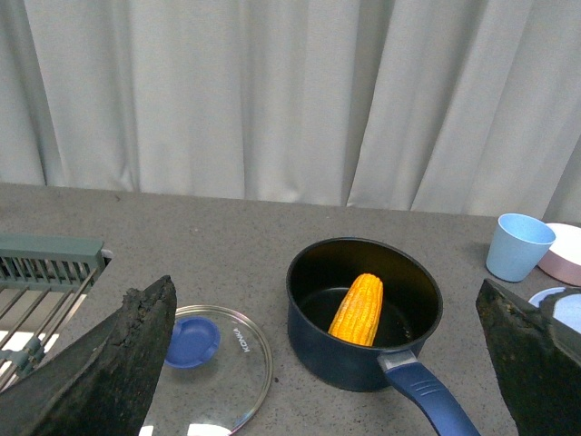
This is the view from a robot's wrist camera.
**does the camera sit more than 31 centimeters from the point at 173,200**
yes

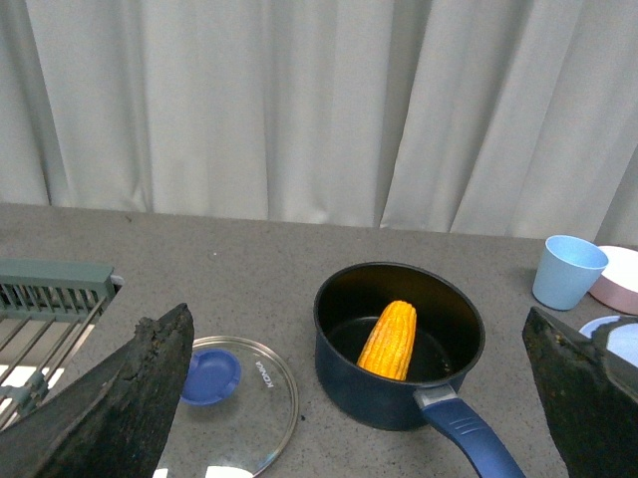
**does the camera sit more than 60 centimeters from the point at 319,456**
no

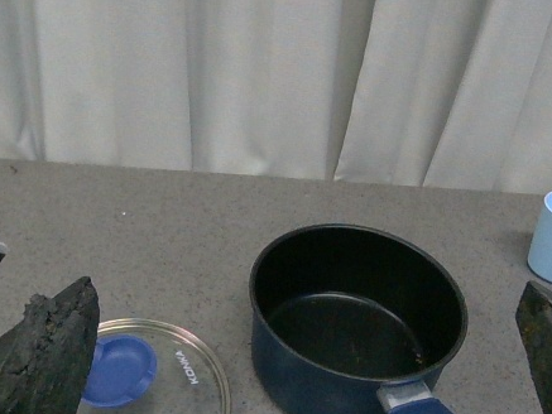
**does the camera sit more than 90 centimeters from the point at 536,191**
no

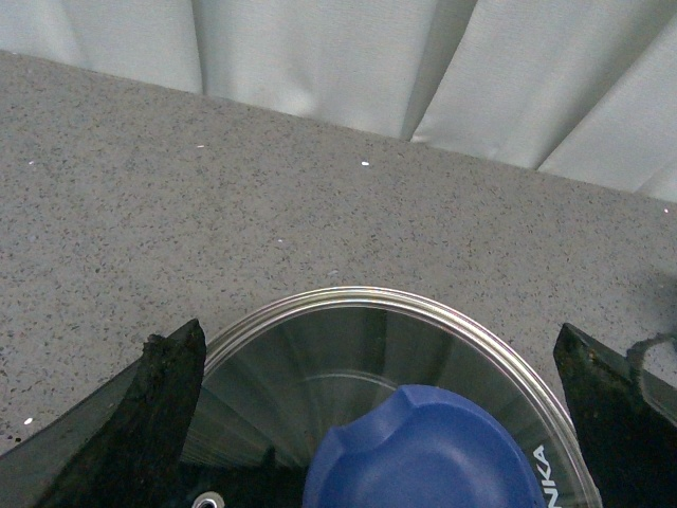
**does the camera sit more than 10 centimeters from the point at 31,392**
yes

